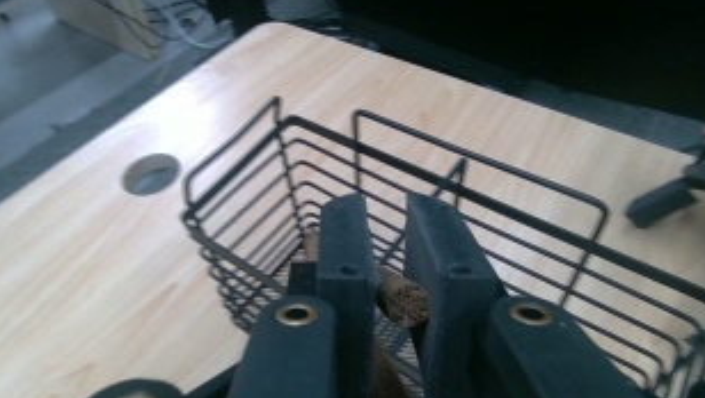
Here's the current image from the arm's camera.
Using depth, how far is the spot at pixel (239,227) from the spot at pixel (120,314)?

0.102 m

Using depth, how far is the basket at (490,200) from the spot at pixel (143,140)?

0.350 m

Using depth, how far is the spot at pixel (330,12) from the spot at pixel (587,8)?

0.783 m

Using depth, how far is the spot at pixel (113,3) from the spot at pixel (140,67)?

0.205 m

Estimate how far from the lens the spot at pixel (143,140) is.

0.449 m

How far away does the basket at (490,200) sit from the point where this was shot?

0.211 m

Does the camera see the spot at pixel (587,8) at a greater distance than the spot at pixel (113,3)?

No

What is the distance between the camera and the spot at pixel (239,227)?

0.376 m

